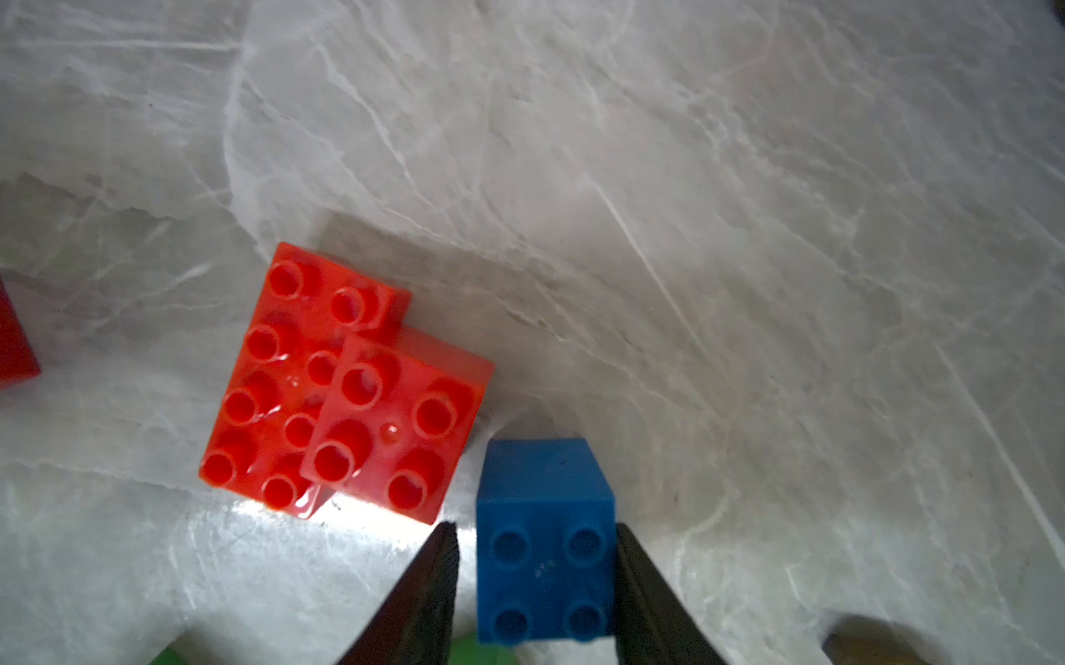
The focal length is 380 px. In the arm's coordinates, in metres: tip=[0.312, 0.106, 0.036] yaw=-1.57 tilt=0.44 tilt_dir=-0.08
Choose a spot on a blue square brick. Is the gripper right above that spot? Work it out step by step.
Blue square brick: pixel (544, 552)
Going straight down, the gripper lands at: (532, 544)
Error right in the picture ~ 0.002 m
Error up in the picture ~ 0.006 m, ignoring height (the point only appears below the landing spot because of the viewpoint)
Picture right, in the arm's axes = (cos(yaw), sin(yaw)) = (cos(-1.57), sin(-1.57)) = (0.001, -1.000)
Picture up, in the arm's axes = (-sin(yaw), cos(yaw)) = (1.000, 0.001)
Move = error right * picture right + error up * picture up = 0.002 * (0.001, -1.000) + 0.006 * (1.000, 0.001) = (0.006, -0.002) m
New position = tip + move = (0.312, 0.106) + (0.006, -0.002) = (0.318, 0.104) m
Distance to move = sqrt(0.006**2 + (-0.002)**2) = 0.006 m
Lined up (within 0.02 m)? 0.006 < 0.02, so yes
